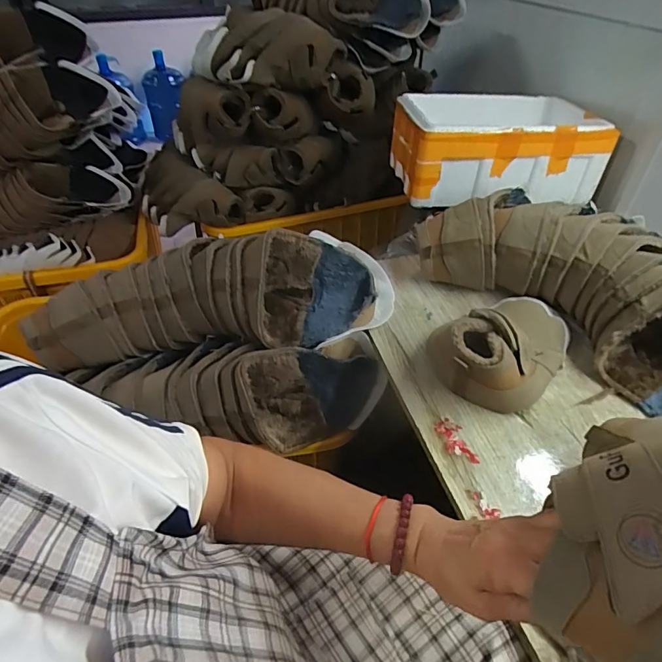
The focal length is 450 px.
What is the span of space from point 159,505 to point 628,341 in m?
0.680

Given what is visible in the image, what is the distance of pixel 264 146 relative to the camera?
1287mm

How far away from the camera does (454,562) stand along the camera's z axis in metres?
0.304

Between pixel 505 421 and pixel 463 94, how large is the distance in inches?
34.03

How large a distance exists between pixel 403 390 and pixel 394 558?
0.317m

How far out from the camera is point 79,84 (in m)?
1.222

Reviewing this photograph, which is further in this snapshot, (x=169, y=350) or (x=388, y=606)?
(x=169, y=350)

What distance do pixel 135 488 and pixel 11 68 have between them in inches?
54.86

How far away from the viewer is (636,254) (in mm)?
661

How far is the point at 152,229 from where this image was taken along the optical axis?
4.699ft

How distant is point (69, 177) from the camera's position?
1297 millimetres

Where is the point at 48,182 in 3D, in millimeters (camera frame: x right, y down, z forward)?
(-765, -402, 1204)

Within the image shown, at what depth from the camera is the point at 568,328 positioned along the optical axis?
73.5 centimetres

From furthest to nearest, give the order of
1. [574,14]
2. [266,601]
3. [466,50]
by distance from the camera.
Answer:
[466,50]
[574,14]
[266,601]

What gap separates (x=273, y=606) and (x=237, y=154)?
3.905ft

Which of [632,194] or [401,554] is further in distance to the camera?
[632,194]

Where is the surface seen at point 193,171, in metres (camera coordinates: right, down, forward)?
(-0.415, -0.480, 1.343)

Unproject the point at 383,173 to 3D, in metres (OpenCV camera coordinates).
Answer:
(0.168, -0.504, 1.422)

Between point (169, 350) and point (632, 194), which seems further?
point (632, 194)

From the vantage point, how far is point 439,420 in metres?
0.599

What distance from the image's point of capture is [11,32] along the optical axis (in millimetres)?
1181

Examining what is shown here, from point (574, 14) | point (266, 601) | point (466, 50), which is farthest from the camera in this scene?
point (466, 50)

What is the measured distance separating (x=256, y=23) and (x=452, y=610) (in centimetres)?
128.3
